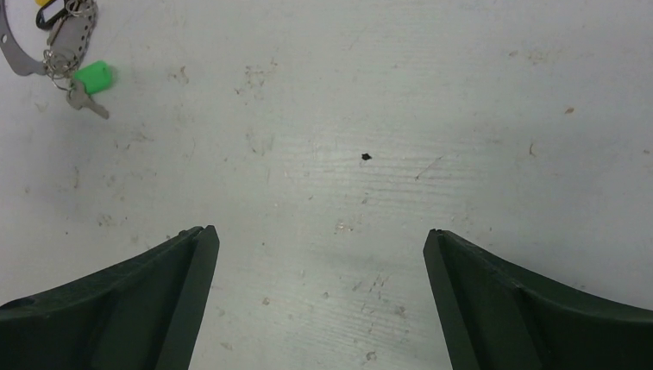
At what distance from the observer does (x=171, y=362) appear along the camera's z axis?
0.105 m

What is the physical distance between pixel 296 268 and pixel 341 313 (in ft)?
0.136

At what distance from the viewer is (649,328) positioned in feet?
0.153

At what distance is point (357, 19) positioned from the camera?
25.4 cm

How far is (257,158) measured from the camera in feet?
0.880

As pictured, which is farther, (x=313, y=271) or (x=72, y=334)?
(x=313, y=271)

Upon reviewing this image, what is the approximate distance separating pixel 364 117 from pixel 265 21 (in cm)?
10.8

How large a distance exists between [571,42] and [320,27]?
15.5cm

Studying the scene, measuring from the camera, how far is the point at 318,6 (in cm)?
26.4

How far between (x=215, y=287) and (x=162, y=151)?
115 millimetres

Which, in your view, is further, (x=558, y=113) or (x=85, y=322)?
(x=558, y=113)

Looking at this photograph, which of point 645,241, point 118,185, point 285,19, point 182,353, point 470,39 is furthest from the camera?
point 118,185

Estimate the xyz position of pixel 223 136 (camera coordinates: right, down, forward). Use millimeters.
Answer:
(-76, -36, 279)

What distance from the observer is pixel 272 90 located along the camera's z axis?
26.9cm

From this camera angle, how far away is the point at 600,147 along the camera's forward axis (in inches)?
7.94

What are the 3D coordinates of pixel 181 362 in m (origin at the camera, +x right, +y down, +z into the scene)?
(-0.044, 0.054, 0.113)

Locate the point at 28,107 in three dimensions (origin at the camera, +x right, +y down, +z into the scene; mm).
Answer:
(-282, -73, 351)

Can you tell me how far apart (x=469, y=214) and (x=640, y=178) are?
0.088 m

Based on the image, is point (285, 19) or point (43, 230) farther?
point (43, 230)

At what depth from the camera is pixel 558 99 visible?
210mm

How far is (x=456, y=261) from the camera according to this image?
113 millimetres

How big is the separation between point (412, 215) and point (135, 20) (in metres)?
0.282

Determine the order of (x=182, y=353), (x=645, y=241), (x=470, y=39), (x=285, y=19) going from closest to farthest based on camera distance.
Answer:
(x=182, y=353) < (x=645, y=241) < (x=470, y=39) < (x=285, y=19)
